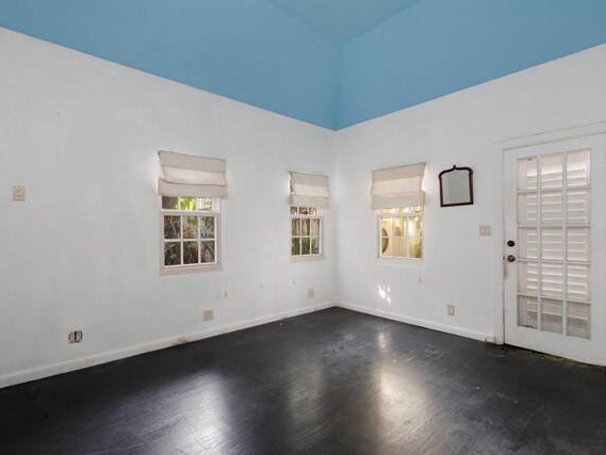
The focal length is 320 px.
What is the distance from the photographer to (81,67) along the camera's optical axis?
298cm

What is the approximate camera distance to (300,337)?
3874mm

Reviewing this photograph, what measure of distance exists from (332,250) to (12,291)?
4002 mm

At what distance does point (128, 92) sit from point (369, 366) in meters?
3.65

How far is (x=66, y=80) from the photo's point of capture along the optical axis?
9.54 ft

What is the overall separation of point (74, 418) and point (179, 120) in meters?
2.94

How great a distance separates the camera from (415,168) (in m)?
4.31

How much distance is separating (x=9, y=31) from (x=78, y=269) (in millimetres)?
2121

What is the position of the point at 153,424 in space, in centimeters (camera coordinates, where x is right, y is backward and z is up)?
(-100, -212, -132)

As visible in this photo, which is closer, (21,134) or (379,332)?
(21,134)

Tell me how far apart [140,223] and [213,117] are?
155 centimetres

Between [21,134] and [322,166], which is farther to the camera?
[322,166]

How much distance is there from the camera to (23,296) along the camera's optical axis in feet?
8.83

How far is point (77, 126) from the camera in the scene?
296 cm

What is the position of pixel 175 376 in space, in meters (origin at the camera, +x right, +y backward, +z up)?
(-1.14, -2.82, -1.33)

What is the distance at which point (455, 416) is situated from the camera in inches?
89.7

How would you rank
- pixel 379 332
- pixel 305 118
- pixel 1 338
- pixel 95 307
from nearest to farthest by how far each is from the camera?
pixel 1 338, pixel 95 307, pixel 379 332, pixel 305 118

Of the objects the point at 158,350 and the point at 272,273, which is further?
the point at 272,273

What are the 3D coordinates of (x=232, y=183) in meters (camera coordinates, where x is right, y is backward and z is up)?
(-0.91, -4.09, 0.56)

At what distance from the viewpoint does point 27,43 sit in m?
2.72

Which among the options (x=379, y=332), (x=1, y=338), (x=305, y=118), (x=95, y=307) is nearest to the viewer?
(x=1, y=338)

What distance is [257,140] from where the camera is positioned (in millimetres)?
4343

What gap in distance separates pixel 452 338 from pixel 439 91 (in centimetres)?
298
